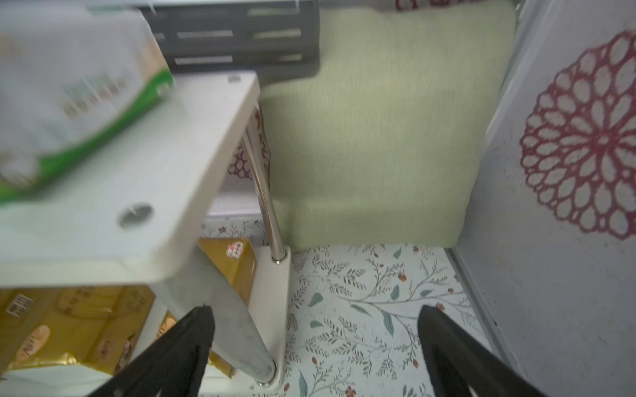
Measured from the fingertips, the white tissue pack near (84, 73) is 0.170 metres away.
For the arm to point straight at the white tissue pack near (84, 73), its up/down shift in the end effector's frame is 0.089 metres up.
